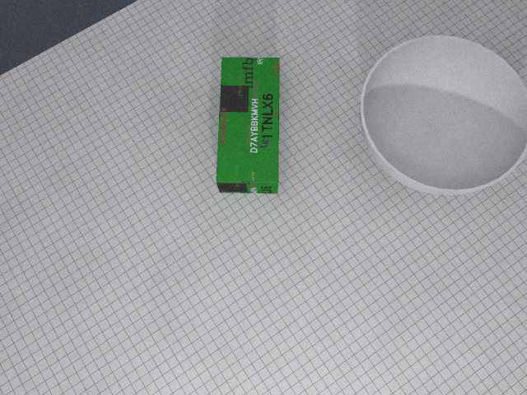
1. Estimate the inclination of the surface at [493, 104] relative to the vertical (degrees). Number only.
29
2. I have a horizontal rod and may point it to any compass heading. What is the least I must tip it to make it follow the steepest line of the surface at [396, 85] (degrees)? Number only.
50
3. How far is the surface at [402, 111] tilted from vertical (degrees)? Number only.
77
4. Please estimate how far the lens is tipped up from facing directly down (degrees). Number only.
16
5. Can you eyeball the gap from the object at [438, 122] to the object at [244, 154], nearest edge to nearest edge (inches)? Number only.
3.1
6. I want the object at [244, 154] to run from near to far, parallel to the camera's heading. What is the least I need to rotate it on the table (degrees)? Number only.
2
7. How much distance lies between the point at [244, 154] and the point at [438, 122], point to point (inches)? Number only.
8.6
